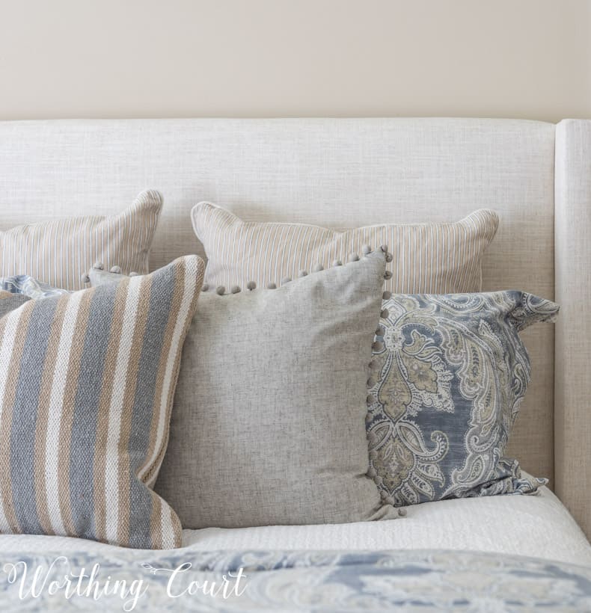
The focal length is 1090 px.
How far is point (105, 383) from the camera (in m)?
1.99
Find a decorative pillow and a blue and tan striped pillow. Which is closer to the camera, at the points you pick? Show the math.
Decorative pillow: pixel (277, 404), depth ≈ 204.5 cm
Blue and tan striped pillow: pixel (325, 247), depth ≈ 248.9 cm
Comparison: 204.5 < 248.9
Closer: decorative pillow
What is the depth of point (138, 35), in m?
2.83
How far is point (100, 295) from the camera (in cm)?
206.2
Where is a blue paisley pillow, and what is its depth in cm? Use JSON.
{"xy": [449, 394], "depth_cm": 220.8}
